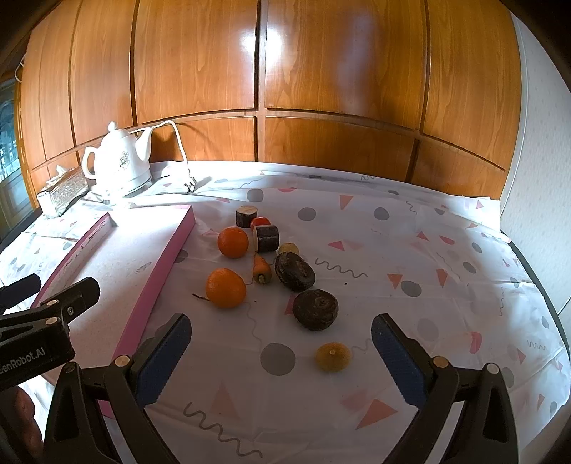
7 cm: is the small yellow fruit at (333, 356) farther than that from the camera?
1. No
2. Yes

2

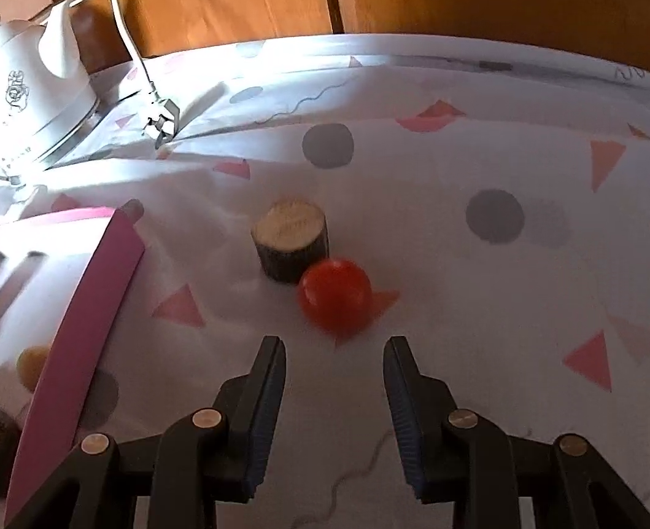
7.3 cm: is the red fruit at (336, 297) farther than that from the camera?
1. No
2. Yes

2

